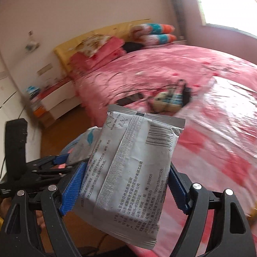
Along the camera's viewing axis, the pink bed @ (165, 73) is seven hundred twenty-nine millimetres out.
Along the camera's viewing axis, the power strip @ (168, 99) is four hundred fifty-eight millimetres out.
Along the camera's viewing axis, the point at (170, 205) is one hundred forty-eight millimetres out.
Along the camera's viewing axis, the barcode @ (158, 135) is one hundred eighteen millimetres out.
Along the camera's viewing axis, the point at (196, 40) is one thousand eight hundred forty-six millimetres out.
